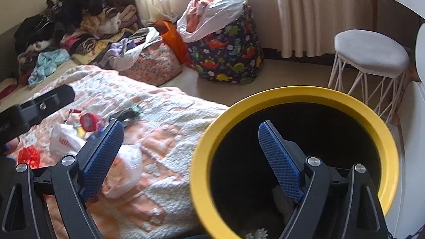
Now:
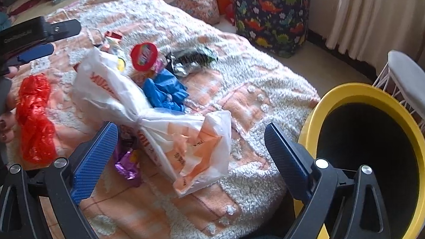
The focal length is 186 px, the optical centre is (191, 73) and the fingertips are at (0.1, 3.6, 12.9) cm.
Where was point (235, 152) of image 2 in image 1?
[154, 172]
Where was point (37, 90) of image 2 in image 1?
[30, 156]
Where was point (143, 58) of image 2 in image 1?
[87, 123]
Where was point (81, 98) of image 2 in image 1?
[56, 152]
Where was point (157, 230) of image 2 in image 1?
[110, 229]
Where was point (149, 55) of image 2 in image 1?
[90, 121]
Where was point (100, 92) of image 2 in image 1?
[66, 148]
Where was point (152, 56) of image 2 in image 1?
[92, 121]
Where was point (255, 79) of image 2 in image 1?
[170, 119]
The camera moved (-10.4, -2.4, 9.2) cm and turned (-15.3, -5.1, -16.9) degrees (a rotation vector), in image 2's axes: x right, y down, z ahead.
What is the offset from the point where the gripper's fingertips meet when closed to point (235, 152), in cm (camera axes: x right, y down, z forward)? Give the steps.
Match in image 1: (154, 172)
Lens distortion: too large to triangulate
Depth ≈ 17.3 cm
Right of the camera ≈ 4.5 cm
Down from the camera ≈ 8.0 cm
From the fingertips = (right, down, depth) − fingertips = (4.5, 8.0, 17.3) − (0.1, 3.6, 12.9) = (4.4, 4.4, 4.4) cm
If I closed now, would that point be between the fingertips? no
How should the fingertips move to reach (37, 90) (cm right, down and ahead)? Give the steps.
Match in image 1: (30, 156)
Lens distortion: too large to triangulate
Depth ≈ 18.7 cm
Right of the camera ≈ -21.0 cm
Down from the camera ≈ 2.3 cm
From the fingertips = (right, down, depth) − fingertips = (-21.0, 2.3, 18.7) − (0.1, 3.6, 12.9) = (-21.1, -1.3, 5.8) cm
If I closed now, would that point be between the fingertips? no
